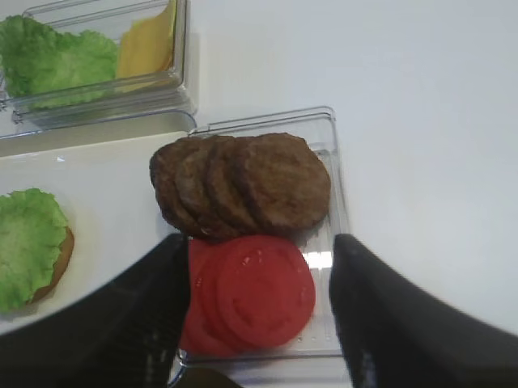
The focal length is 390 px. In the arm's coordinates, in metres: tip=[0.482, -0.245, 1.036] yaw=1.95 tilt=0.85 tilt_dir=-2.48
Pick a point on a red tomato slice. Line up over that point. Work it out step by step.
Red tomato slice: at (265, 286)
Where the gripper would land: (340, 321)
Error right in the picture ~ -0.048 m
Error up in the picture ~ 0.022 m
Picture right, in the arm's axes = (cos(yaw), sin(yaw)) = (cos(1.95), sin(1.95)) = (-0.370, 0.929)
Picture up, in the arm's axes = (-sin(yaw), cos(yaw)) = (-0.929, -0.370)
Move = error right * picture right + error up * picture up = -0.048 * (-0.370, 0.929) + 0.022 * (-0.929, -0.370) = (-0.003, -0.053) m
Target = tip + move = (0.482, -0.245) + (-0.003, -0.053) = (0.479, -0.298) m
Length of the move = sqrt((-0.003)**2 + (-0.053)**2) = 0.053 m
Lined up before moving (within 0.02 m)? 0.053 >= 0.02, so no
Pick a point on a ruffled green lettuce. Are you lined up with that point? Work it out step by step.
Ruffled green lettuce: at (33, 220)
Where the gripper would land: (340, 321)
Error right in the picture ~ -0.277 m
Error up in the picture ~ 0.096 m
Picture right, in the arm's axes = (cos(yaw), sin(yaw)) = (cos(1.95), sin(1.95)) = (-0.370, 0.929)
Picture up, in the arm's axes = (-sin(yaw), cos(yaw)) = (-0.929, -0.370)
Move = error right * picture right + error up * picture up = -0.277 * (-0.370, 0.929) + 0.096 * (-0.929, -0.370) = (0.013, -0.293) m
Target = tip + move = (0.482, -0.245) + (0.013, -0.293) = (0.495, -0.538) m
Length of the move = sqrt(0.013**2 + (-0.293)**2) = 0.293 m
Lined up (within 0.02 m)? 0.293 >= 0.02, so no
